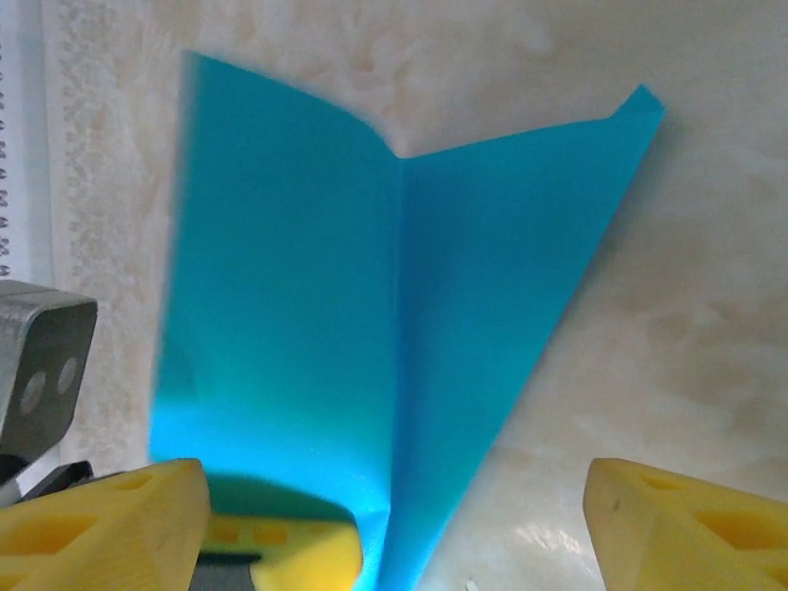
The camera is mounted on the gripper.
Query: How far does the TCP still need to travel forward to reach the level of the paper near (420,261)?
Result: 0.075 meters from the fingertips.
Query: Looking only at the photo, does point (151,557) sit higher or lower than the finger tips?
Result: Point (151,557) is lower in the photo.
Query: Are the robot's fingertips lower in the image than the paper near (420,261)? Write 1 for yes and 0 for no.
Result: 1.
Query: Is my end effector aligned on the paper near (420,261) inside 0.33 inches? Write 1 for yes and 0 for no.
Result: 0
